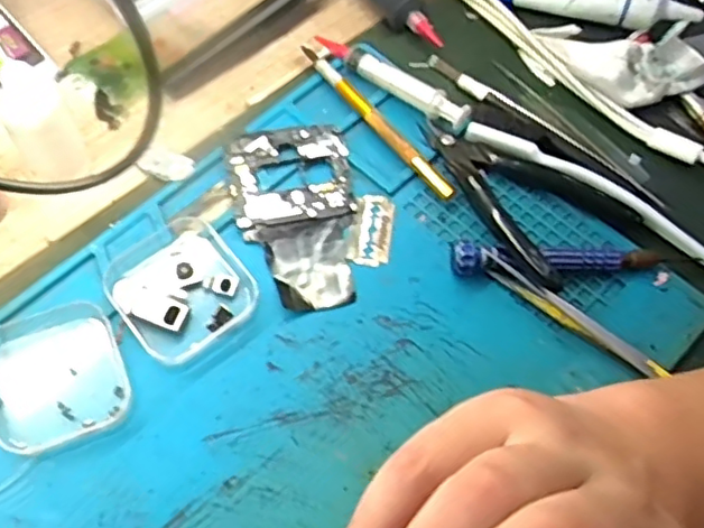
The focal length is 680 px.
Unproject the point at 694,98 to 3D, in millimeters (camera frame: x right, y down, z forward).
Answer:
(193, -94, 417)

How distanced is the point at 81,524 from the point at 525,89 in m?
0.34

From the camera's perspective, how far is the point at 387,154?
0.39m

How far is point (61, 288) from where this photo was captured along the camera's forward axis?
33.3 cm

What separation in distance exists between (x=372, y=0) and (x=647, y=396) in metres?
0.30

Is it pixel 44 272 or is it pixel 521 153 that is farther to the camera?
pixel 521 153

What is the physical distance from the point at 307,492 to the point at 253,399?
0.163 feet

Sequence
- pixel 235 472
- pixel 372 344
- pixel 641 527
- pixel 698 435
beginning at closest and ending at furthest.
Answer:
pixel 641 527 → pixel 698 435 → pixel 235 472 → pixel 372 344

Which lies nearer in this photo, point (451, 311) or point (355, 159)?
point (451, 311)

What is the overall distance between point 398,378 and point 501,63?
21.3 cm

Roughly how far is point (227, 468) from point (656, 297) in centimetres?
22.9

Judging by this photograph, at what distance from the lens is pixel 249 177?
372mm

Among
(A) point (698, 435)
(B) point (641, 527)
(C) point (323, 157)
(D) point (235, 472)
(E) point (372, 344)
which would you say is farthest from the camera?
(C) point (323, 157)

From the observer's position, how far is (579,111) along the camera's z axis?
0.42 meters

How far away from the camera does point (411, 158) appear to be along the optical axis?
1.253ft

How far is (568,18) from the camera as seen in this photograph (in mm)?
445

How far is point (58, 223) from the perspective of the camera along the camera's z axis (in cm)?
36.4

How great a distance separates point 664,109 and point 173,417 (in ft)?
1.06

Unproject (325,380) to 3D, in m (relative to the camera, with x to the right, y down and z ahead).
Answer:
(-0.013, 0.057, 0.331)

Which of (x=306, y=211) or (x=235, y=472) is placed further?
(x=306, y=211)

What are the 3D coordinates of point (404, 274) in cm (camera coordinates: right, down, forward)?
(2.6, 0.5, 36.0)

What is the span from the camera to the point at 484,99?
1.363ft

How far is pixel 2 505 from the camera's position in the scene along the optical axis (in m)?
0.29
